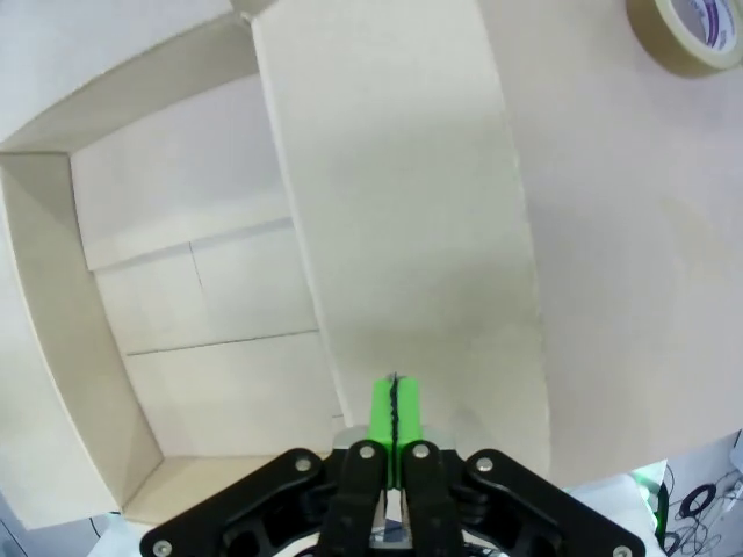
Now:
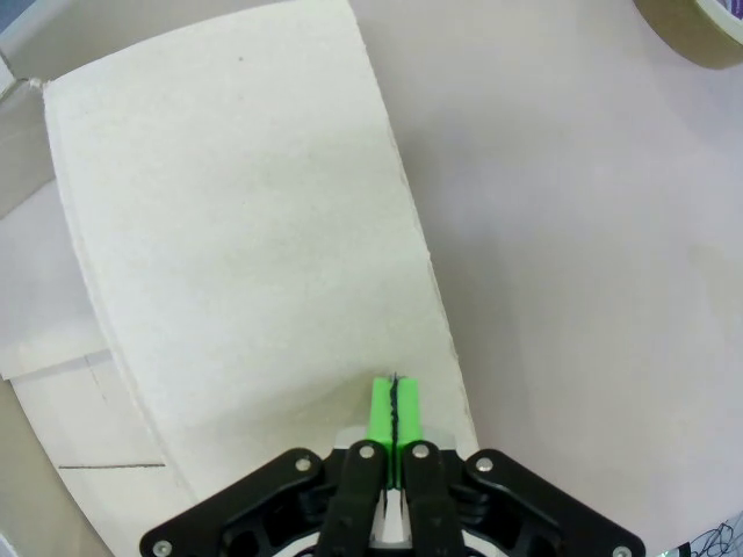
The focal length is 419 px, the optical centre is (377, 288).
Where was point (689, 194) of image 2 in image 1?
[659, 161]
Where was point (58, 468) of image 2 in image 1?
[125, 356]
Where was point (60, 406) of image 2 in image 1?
[148, 292]
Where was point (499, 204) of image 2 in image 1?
[527, 151]
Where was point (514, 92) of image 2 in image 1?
[542, 79]
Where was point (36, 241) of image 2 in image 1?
[156, 147]
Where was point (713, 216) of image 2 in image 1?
[677, 179]
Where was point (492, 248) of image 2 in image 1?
[521, 180]
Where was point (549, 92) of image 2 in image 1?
[565, 82]
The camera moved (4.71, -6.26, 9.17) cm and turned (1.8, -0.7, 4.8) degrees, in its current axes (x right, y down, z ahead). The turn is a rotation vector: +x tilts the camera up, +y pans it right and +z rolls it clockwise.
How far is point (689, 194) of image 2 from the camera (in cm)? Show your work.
Same point in image 1: (659, 161)
Lens distortion: too large to triangulate
Depth: about 19.8 cm
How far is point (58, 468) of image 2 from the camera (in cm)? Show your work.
Same point in image 1: (125, 356)
Lens distortion: too large to triangulate
Depth: about 27.6 cm
